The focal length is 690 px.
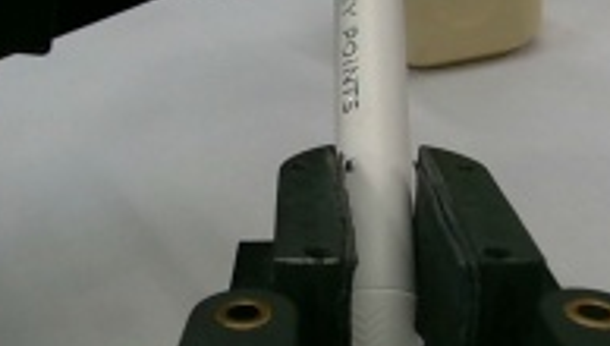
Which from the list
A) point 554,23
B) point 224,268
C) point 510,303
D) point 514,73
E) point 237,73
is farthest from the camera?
point 237,73

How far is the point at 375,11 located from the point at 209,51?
0.354 m

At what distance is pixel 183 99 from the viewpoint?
39.4 centimetres

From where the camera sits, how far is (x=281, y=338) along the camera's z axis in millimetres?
64

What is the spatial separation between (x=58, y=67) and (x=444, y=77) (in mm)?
272

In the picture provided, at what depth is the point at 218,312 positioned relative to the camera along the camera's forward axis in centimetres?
6.7

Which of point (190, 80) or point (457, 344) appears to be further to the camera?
point (190, 80)

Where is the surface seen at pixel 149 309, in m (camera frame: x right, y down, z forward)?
(-0.058, 0.051, 0.257)

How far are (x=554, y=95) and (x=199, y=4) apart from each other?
0.967 ft

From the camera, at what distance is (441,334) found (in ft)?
0.256

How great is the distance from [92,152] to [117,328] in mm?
137

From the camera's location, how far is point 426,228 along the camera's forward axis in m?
0.084

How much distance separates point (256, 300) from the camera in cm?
6.9

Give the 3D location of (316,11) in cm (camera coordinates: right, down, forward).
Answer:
(0.8, -11.0, 46.1)

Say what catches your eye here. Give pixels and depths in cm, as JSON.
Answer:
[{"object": "pen", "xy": [366, 20], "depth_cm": 9.7}]

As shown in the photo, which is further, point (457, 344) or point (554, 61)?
point (554, 61)

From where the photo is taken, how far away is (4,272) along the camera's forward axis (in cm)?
29.4

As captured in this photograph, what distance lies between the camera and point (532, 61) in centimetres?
34.6
